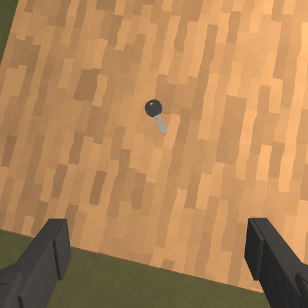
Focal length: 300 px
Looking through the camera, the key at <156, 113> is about 37.7 cm away.
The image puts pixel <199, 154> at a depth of 36.7 cm.
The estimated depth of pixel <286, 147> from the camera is 35.9 cm.
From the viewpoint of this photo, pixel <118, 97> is 38.8 cm away.
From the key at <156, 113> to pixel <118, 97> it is 5.5 cm.
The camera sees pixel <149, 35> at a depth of 39.6 cm.
